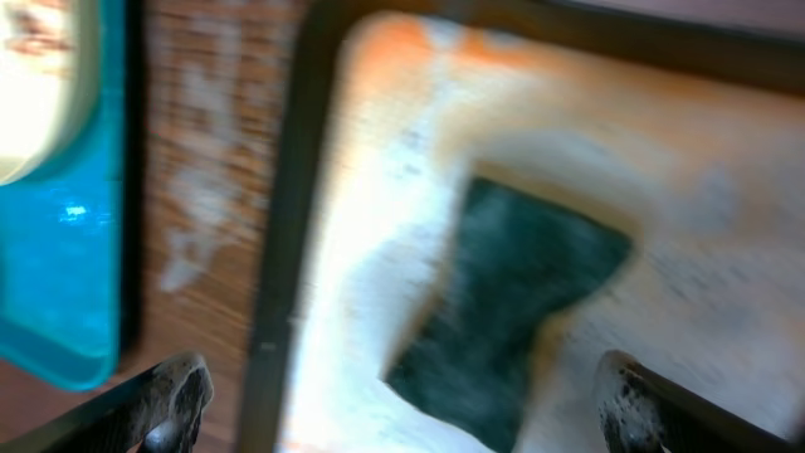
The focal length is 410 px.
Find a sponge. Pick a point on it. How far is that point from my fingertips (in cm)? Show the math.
Where the fingertips would meet: pixel (397, 374), depth ~ 9.5 cm
Sponge: pixel (516, 308), depth ~ 13.9 cm
Ahead = object depth - fingertip depth = 13.9 - 9.5 = 4.4 cm
Right of the fingertips ~ 4.0 cm
Down from the fingertips ~ -0.6 cm
Straight-line distance = sqrt(ahead**2 + right**2 + down**2) = sqrt(4.4**2 + 4.0**2 + (-0.6)**2) = 6.0 cm
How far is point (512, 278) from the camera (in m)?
0.138
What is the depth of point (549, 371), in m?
0.150
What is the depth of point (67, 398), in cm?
27.8
